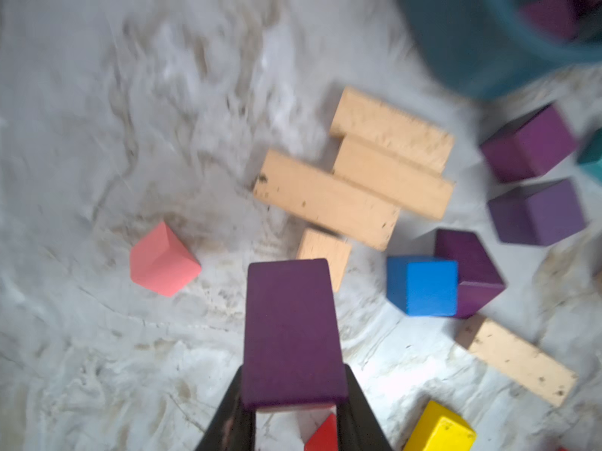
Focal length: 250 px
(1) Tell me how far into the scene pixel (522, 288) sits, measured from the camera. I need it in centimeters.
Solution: 17.4
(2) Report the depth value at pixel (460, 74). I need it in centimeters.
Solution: 14.2
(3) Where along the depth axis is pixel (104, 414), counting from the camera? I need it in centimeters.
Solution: 15.9
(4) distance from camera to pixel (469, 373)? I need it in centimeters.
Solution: 17.2
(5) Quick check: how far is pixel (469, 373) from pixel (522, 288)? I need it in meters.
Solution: 0.066
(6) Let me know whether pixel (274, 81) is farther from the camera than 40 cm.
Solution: no
